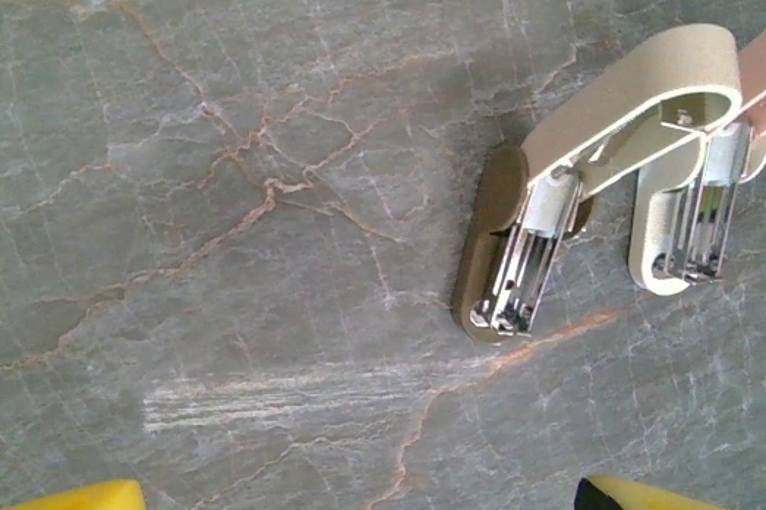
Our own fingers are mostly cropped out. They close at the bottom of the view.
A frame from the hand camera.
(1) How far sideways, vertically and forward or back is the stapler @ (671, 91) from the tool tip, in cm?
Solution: right 6.5, up 5.8, forward 5.8
